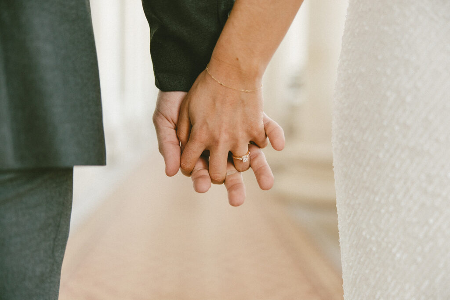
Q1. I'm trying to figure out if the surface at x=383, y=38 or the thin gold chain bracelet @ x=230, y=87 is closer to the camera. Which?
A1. the surface at x=383, y=38

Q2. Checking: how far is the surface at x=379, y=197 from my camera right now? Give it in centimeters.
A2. 48.4 centimeters

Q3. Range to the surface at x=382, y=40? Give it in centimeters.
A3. 48.3 centimeters

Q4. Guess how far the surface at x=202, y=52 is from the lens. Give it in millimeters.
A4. 703 millimeters

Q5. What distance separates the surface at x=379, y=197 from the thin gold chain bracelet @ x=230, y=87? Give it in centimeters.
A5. 22.2 centimeters

